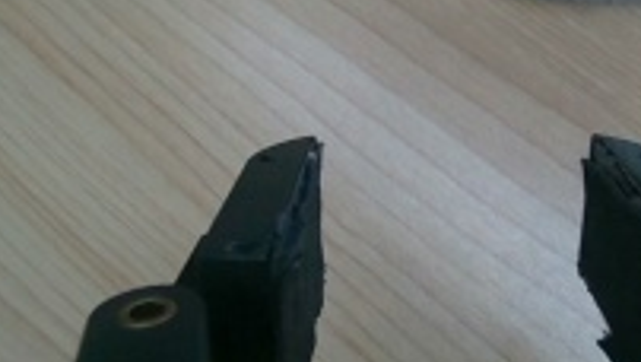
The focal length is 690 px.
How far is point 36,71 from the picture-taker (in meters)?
0.20

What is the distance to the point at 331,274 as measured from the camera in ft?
0.53

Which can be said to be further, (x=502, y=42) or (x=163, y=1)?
(x=163, y=1)

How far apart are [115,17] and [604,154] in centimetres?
15.3

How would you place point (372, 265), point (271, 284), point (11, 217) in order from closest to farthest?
point (271, 284), point (372, 265), point (11, 217)

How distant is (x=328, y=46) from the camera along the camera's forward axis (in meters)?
0.19

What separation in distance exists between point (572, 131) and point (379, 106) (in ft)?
0.16

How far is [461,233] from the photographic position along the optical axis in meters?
0.16

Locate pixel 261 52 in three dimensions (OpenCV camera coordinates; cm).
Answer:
(-1.5, -3.5, 18.9)

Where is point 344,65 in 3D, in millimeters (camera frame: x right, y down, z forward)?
(7, -31, 183)

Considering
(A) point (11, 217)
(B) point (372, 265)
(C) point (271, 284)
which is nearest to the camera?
(C) point (271, 284)

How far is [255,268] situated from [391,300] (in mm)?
86

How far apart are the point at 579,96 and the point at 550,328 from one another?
0.06 metres

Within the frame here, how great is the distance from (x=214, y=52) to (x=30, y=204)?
0.06 m

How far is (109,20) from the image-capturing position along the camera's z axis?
20.3 cm

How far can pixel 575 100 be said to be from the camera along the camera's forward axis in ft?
0.55

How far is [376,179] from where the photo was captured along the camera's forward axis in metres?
0.17

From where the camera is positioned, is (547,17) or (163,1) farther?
(163,1)

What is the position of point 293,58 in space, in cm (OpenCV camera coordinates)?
(-0.7, -3.3, 18.6)

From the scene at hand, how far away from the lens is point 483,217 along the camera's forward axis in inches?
6.28

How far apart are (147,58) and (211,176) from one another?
0.139ft

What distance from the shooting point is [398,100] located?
0.18 metres
